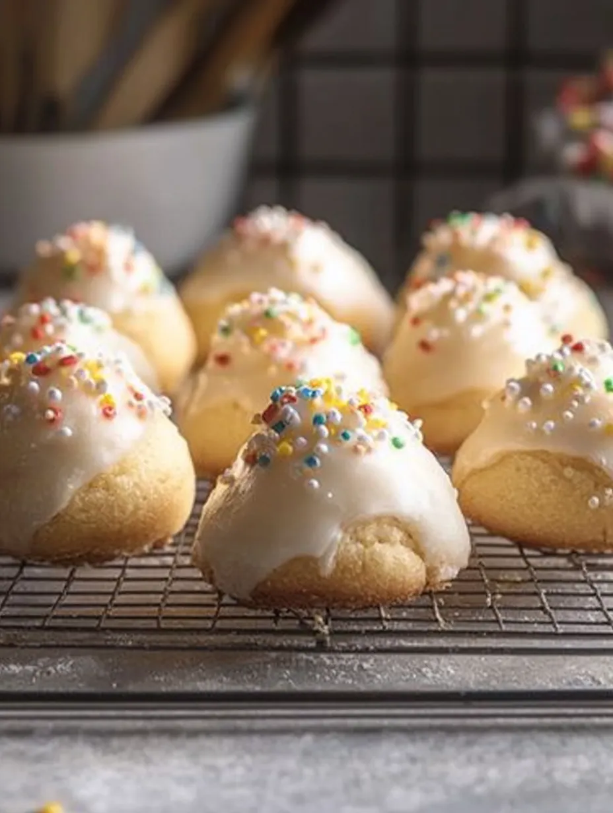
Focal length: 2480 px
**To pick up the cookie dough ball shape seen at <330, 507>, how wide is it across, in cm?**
About 4.4 centimeters

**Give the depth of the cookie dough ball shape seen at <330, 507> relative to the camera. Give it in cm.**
About 42.3 centimeters

